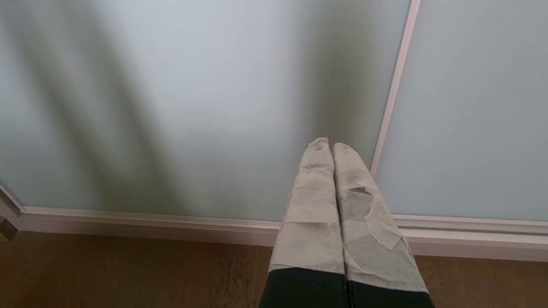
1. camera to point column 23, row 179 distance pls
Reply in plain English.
The camera sees point column 23, row 179 at a depth of 815 mm.
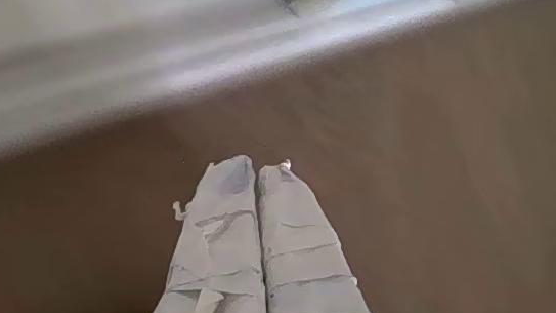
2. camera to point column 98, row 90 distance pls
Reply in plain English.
The camera sees point column 98, row 90 at a depth of 882 mm.
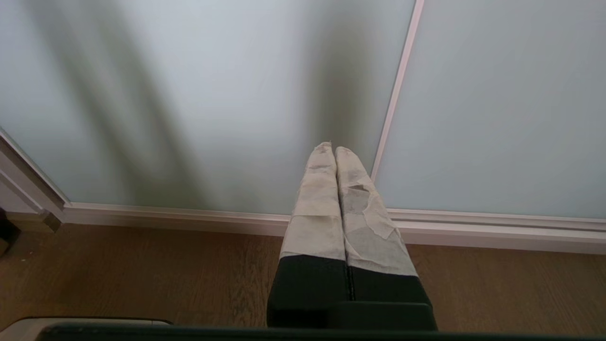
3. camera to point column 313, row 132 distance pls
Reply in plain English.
The camera sees point column 313, row 132 at a depth of 620 mm.
